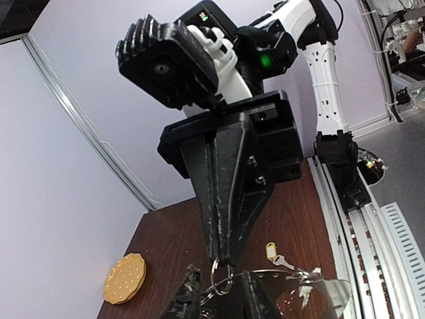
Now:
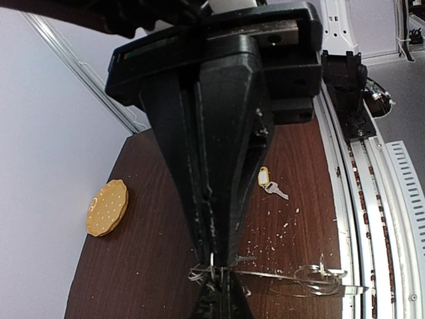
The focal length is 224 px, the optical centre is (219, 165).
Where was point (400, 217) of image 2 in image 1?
[397, 271]
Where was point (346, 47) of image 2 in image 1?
[337, 126]
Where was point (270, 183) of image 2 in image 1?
[277, 256]
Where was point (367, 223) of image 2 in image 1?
[367, 282]
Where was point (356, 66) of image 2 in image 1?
[346, 143]
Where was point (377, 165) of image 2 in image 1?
[373, 229]
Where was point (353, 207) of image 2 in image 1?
[353, 269]
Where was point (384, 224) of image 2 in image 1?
[382, 280]
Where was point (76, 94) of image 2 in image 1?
[96, 170]
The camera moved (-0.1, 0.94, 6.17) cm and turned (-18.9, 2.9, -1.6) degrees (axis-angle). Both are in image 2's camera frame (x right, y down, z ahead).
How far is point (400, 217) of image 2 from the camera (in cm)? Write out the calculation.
In image 1: (397, 271)
Lens distortion: too large to triangulate
Depth by eye ≈ 26.5 cm
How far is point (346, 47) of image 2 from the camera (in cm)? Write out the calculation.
In image 1: (337, 126)
Lens distortion: too large to triangulate
Depth by eye ≈ 30.3 cm
